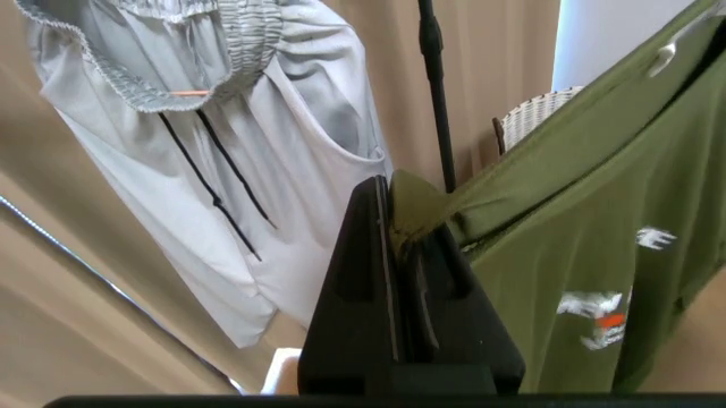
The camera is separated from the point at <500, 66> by 43 inches.
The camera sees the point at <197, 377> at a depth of 36 inches.
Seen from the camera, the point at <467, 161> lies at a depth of 48 inches.
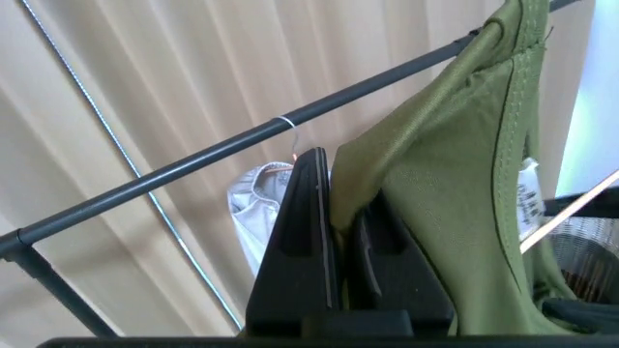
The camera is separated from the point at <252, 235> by 26 inches.
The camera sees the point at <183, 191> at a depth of 28 inches.
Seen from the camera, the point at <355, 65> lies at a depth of 30 inches.
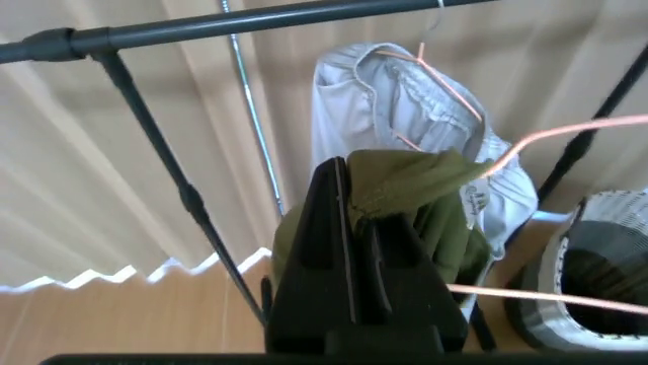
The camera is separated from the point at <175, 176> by 21 inches.
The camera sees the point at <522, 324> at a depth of 42 inches.
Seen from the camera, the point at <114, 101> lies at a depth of 29 inches.
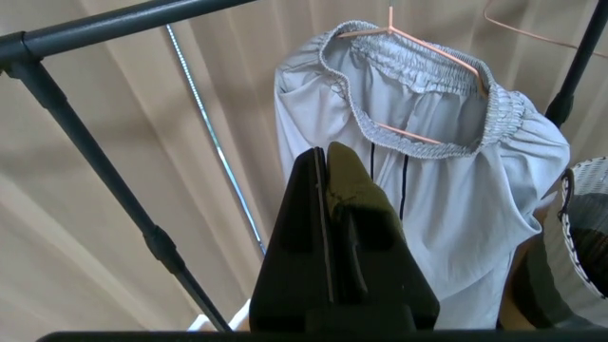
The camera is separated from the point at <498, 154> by 14 inches.
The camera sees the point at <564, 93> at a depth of 22 inches.
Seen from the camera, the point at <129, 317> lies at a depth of 41 inches.
